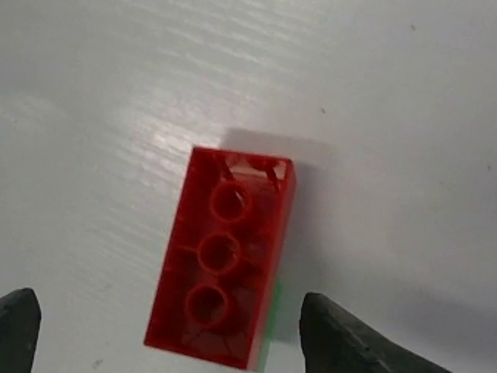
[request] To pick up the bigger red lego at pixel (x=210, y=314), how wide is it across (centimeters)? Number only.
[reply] 3.3
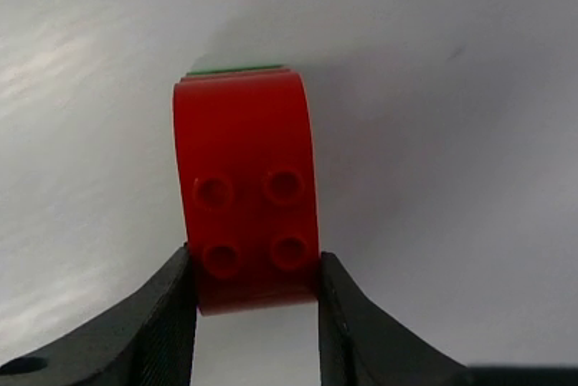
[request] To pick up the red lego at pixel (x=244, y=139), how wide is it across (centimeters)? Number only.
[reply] 3.1
